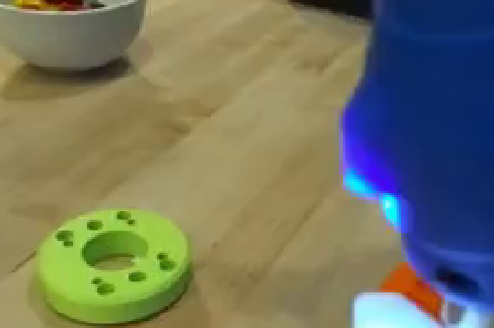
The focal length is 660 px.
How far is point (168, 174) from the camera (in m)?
0.505
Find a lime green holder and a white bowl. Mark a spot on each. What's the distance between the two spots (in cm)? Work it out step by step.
Lime green holder: pixel (106, 296), depth ≈ 36.6 cm
White bowl: pixel (62, 39), depth ≈ 57.0 cm
Difference across the image ≈ 22.2 cm
Depth difference = 57.0 − 36.6 = 20.4 cm
Distance = √(difference across the image² + depth difference²) = √(22.2² + 20.4²) = 30.1 cm
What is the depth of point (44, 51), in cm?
58.0
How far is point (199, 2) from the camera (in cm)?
81.7
